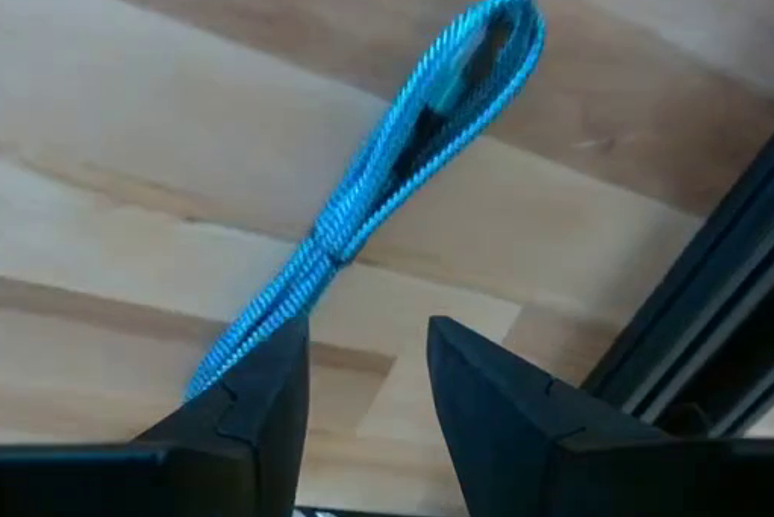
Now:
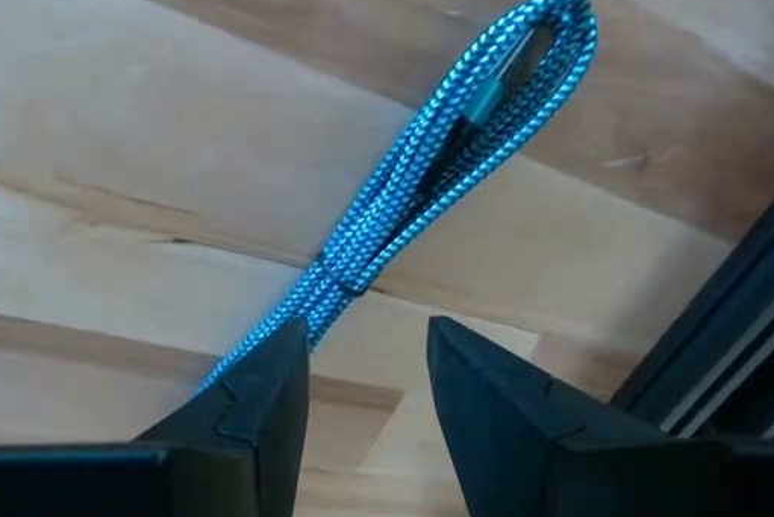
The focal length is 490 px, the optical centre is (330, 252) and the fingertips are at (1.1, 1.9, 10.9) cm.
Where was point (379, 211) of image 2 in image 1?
[361, 190]
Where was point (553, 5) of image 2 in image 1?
[502, 8]
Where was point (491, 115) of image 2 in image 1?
[455, 106]
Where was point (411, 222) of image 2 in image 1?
[388, 199]
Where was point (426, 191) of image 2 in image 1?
[402, 172]
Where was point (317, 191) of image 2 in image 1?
[307, 174]
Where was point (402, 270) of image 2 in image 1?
[387, 244]
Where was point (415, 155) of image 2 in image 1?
[389, 141]
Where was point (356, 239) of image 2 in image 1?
[342, 214]
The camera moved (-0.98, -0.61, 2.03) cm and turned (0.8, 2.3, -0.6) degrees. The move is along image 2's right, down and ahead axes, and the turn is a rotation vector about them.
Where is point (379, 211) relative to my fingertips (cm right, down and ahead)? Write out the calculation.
Match in image 1: (361, 190)
Lens distortion: small
Corrected for the turn = (361, 190) rotated by (-0.8, -2.3, 0.6) degrees = (342, 197)
Disparity in x = 342 - 379 = -37 px
Pixels from centre = 342 - 330 = 12 px
Depth = (focal length × move right - pixels from centre × move ahead) / disparity = (490 × (-0.98) - 12 × 2.03) / (-37) = (-480.2 - 24.36) / (-37) = -504.56 / (-37) = 13.6 cm
Right of the camera = (x - centre x) × depth / focal length = (379 - 330) × 13.6 / 490 = 1.4 cm
Down from the camera = (y - centre y) × depth / focal length = (211 - 252) × 13.6 / 490 = -1.1 cm
Offset = (right, down, depth) - fingertips = (1.4, -1.1, 13.6) - (1.1, 1.9, 10.9) = (0.3, -3.0, 2.7) cm
Between the fingers? no
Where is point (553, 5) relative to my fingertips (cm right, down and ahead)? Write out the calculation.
Match in image 1: (502, 8)
Lens distortion: small
Corrected for the turn = (502, 8) rotated by (-0.8, -2.3, 0.6) degrees = (482, 21)
Disparity in x = 482 - 553 = -71 px
Pixels from centre = 482 - 330 = 152 px
Depth = (focal length × move right - pixels from centre × move ahead) / disparity = (490 × (-0.98) - 152 × 2.03) / (-71) = (-480.2 - 308.56) / (-71) = -788.76 / (-71) = 11.1 cm
Right of the camera = (x - centre x) × depth / focal length = (553 - 330) × 11.1 / 490 = 5.1 cm
Down from the camera = (y - centre y) × depth / focal length = (5 - 252) × 11.1 / 490 = -5.6 cm
Offset = (right, down, depth) - fingertips = (5.1, -5.6, 11.1) - (1.1, 1.9, 10.9) = (4.0, -7.5, 0.2) cm
Between the fingers? no
